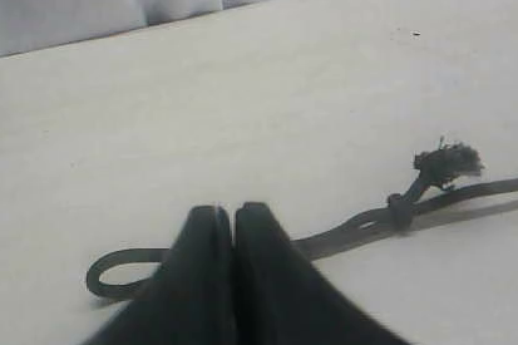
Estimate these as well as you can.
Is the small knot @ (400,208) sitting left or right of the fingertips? Easy: right.
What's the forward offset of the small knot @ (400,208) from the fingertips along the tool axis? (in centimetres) The small knot @ (400,208) is 22.9 cm ahead.
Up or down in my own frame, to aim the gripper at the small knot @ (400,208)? Move the gripper down.
